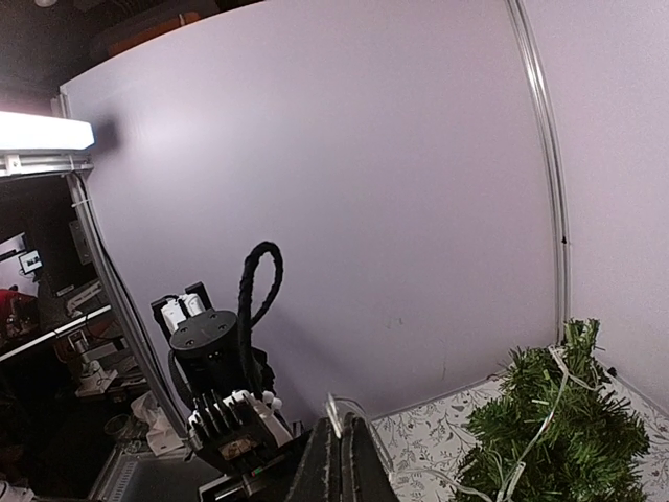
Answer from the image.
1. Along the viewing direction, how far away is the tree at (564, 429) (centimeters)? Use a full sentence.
Measured from the camera, the tree at (564, 429) is 18.5 centimeters away.
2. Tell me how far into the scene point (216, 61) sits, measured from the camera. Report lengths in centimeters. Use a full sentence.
From where the picture was taken, point (216, 61) is about 60.2 centimeters away.
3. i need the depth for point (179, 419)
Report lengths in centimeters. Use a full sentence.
Point (179, 419) is at a depth of 75.6 centimeters.
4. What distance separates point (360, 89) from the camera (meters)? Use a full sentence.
The distance between the lens and point (360, 89) is 0.646 meters.
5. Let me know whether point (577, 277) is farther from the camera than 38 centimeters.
yep
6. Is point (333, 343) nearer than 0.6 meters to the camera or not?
nope
